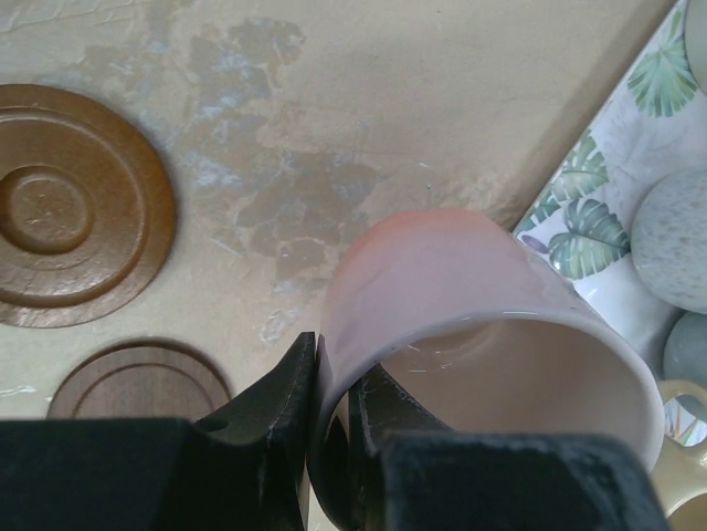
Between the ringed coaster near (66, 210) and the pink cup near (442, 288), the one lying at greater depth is the ringed coaster.
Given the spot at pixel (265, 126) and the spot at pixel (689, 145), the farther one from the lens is the spot at pixel (689, 145).
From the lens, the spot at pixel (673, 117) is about 301mm away.
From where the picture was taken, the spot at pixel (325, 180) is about 240mm away.
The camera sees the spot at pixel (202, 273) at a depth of 227mm.
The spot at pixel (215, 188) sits 223mm from the camera.
